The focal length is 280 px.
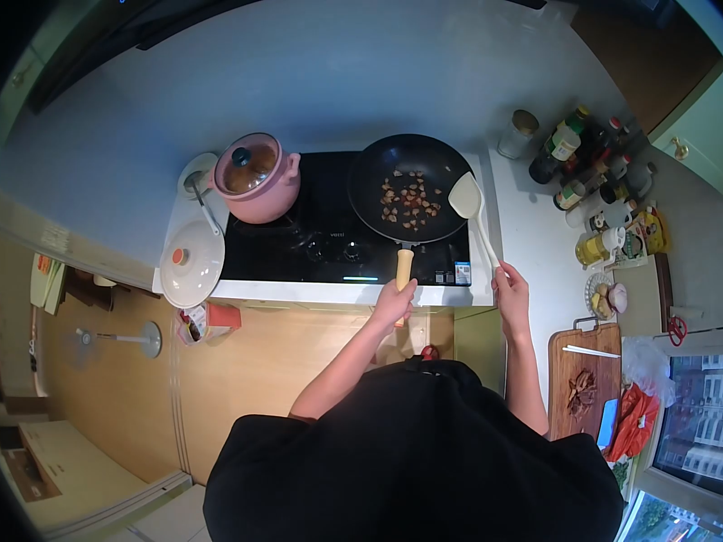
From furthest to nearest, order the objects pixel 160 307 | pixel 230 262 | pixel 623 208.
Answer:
pixel 160 307
pixel 230 262
pixel 623 208

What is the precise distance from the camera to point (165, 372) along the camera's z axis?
1.473m

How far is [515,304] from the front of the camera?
0.435 metres

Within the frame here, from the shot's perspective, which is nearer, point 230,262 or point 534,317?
point 534,317

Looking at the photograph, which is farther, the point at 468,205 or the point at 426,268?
the point at 426,268

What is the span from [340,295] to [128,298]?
1940mm

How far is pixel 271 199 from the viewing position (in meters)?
0.659

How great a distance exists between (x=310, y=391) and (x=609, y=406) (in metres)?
0.842

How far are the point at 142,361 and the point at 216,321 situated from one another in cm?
97.7

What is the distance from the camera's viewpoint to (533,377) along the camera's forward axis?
39.1cm

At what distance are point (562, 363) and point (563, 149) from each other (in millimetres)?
572

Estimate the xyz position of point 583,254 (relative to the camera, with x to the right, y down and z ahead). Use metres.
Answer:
(0.659, -0.057, 0.644)

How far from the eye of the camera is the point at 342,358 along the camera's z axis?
0.479 meters

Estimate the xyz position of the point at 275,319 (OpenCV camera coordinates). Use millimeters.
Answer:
(-469, 258, 1464)

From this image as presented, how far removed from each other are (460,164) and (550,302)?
45.0cm

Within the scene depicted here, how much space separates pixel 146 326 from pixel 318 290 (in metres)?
1.570

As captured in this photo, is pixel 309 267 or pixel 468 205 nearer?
pixel 468 205

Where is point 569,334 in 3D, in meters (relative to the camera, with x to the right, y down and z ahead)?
(0.553, 0.166, 0.580)

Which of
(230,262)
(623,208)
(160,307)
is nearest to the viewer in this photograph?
(623,208)

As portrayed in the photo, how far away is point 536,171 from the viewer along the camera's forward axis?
27.16 inches

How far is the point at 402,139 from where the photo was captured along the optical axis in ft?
2.320

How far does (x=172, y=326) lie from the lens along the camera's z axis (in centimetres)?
150.9

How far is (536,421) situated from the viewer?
0.359m
